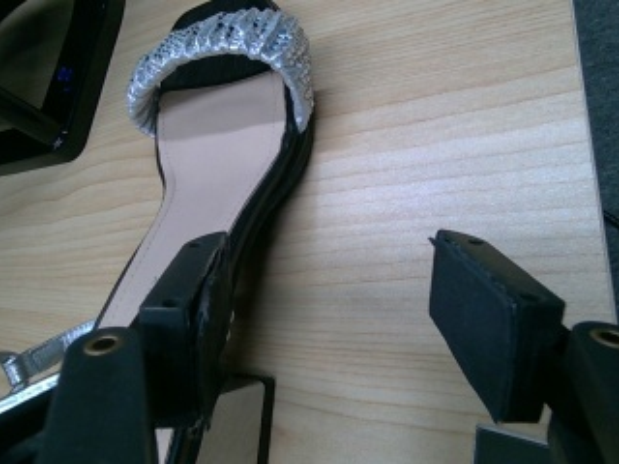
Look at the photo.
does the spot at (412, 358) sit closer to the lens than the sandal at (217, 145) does yes
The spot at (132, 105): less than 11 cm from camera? no
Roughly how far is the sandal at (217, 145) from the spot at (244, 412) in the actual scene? 113 mm
